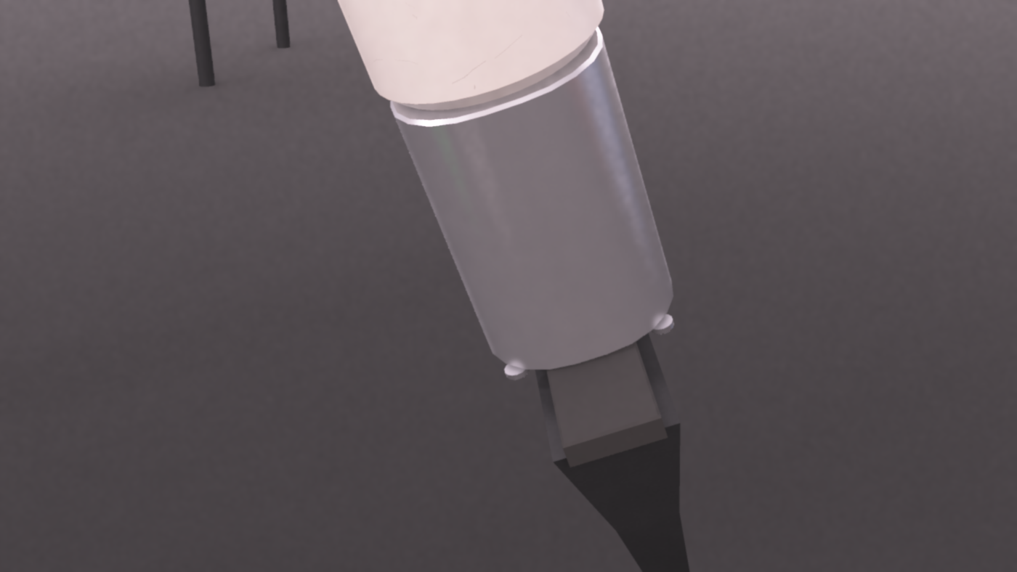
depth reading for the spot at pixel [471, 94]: 184mm
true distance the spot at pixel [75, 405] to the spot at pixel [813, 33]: 1882mm
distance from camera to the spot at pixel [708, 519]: 678mm
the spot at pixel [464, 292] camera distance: 1025mm
